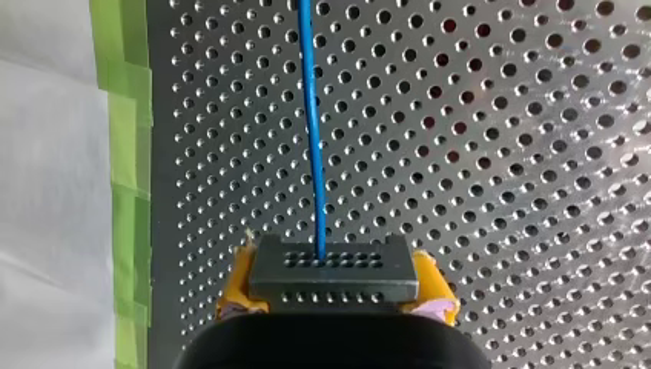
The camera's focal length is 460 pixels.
The perforated table at (499, 154) sits 0.30 meters from the camera.
The front-to-back separation from the connector at (333, 269) back to pixel (327, 43) is 0.19 meters.
Of pixel (122, 149) and pixel (118, 326), the camera is farther from pixel (118, 326).
For pixel (226, 171) versus the white sheet at (46, 192), closer to the camera is pixel (226, 171).
The distance from the camera to pixel (19, 88) is 0.41 meters.
The z-distance from the camera to pixel (129, 348) is 0.49 meters.
In camera coordinates, pixel (335, 57) has a depth of 0.31 meters.
